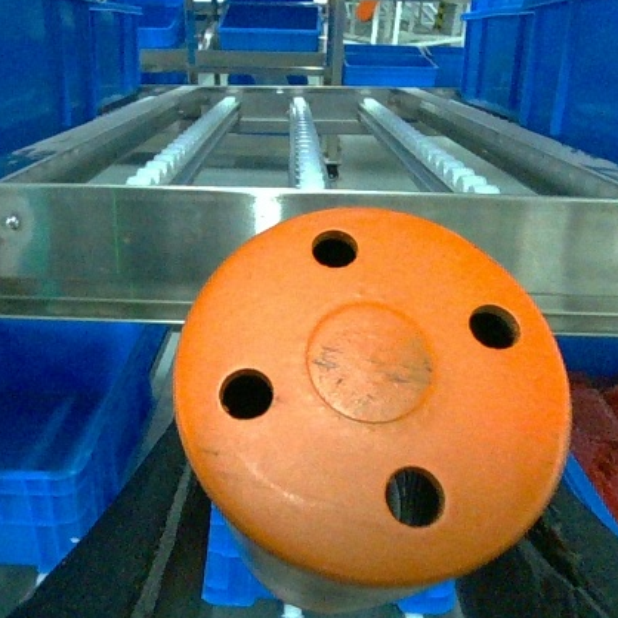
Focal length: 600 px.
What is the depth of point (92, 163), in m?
0.603
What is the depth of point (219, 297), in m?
0.069
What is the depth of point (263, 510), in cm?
6.3
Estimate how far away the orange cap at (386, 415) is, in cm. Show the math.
Real size ≈ 4.4 cm
Opposite edges: (229, 258), (513, 542)
Size in the image = √((513 − 229)² + (542 − 258)²) = 402 px
Depth = focal length × real size ÷ size in the image = 600 × 4.4 ÷ 402 = 6.6 cm
